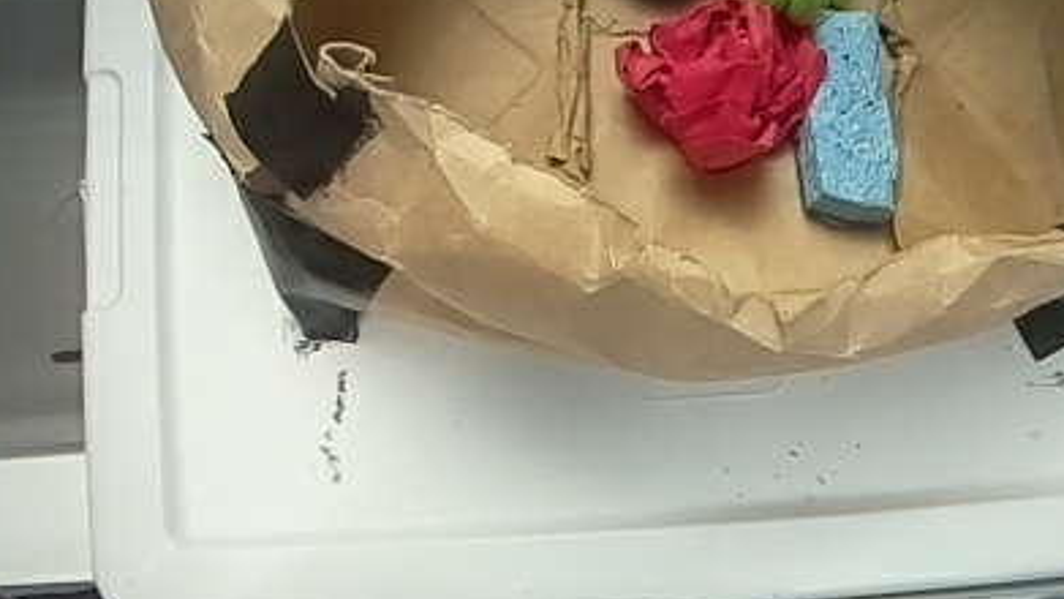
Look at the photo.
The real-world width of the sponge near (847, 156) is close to 2.7 cm.
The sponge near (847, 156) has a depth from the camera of 27.6 cm.
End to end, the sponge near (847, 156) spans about 6.7 cm.
